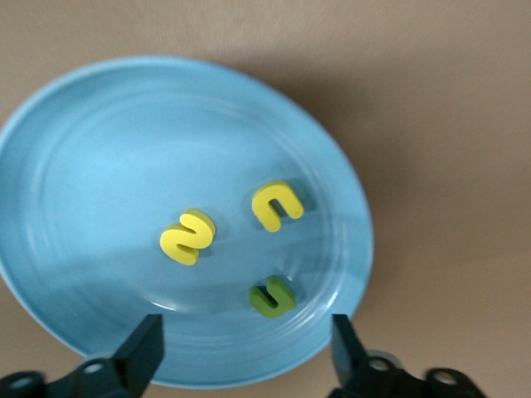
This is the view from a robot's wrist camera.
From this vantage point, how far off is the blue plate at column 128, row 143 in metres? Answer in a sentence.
The image puts the blue plate at a depth of 0.159 m.
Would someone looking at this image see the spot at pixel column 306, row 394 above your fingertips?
No.
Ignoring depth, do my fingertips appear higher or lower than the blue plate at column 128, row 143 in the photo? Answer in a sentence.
The fingertips are lower in the photo.
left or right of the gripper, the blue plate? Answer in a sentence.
Compared with the jaws, the blue plate is off to the left.
